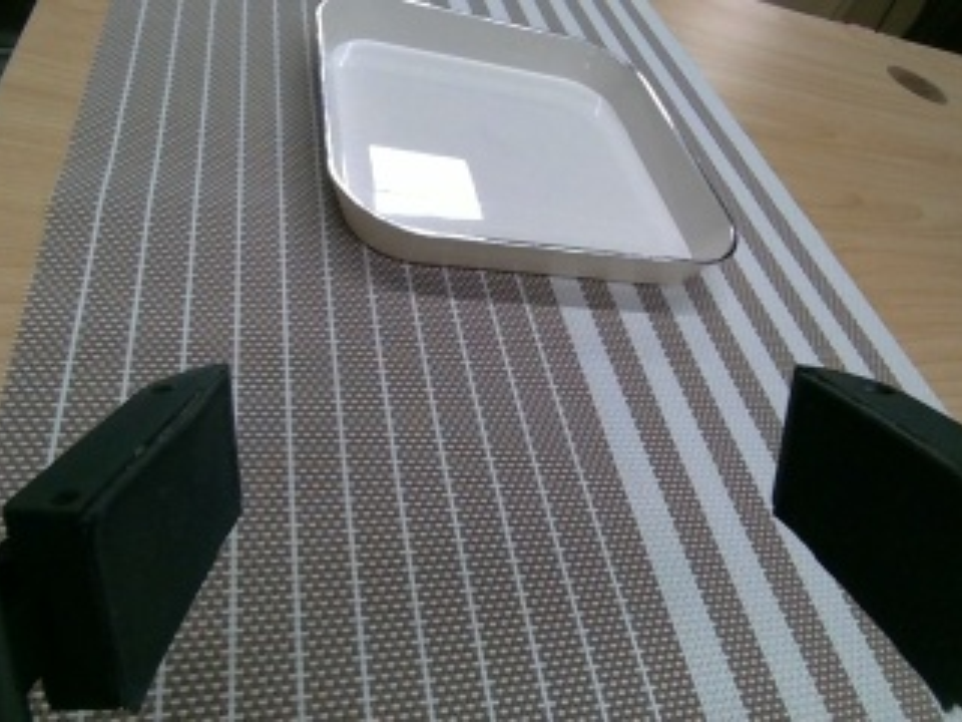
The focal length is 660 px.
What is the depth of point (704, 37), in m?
0.414
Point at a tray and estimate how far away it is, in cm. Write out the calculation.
Location: (509, 163)
Endpoints: (325, 124), (687, 156)
Apparent size = √((687 − 325)² + (156 − 124)²) = 363 px
True size ≈ 14.7 cm
Distance from the camera = focal length × true size / apparent size = 660 × 14.7 / 363 = 26.7 cm
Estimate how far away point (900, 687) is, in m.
0.166
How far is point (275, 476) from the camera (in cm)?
15.3
